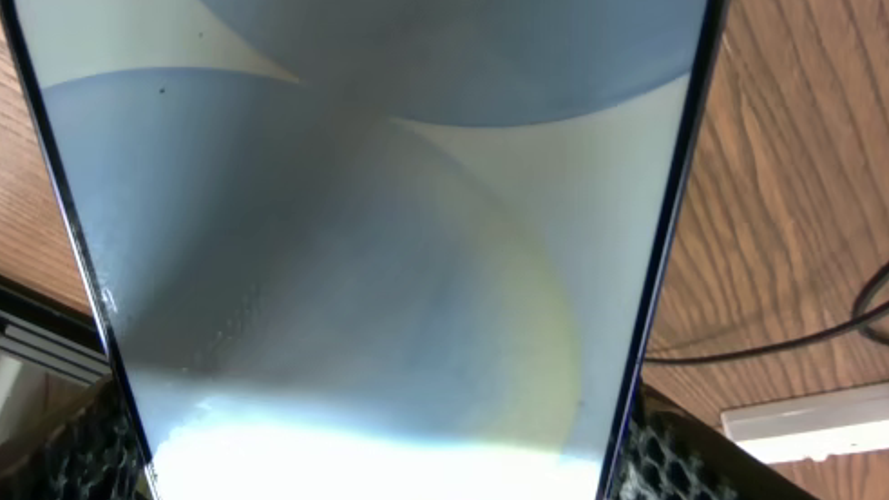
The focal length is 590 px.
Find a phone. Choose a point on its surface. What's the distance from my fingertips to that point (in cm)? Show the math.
Where the fingertips would meet: at (381, 410), depth ≈ 9.5 cm
Phone: at (368, 91), depth ≈ 6.5 cm
Forward = object depth − fingertip depth = 6.5 − 9.5 = -3.0 cm
Right of the fingertips ≈ -0.1 cm
Down from the fingertips ≈ -4.6 cm
Total distance = √(forward² + right² + down²) = √((-3.0)² + (-0.1)² + (-4.6)²) = 5.5 cm
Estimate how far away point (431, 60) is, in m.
0.063
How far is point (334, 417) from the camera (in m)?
0.088
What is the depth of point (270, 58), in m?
0.064
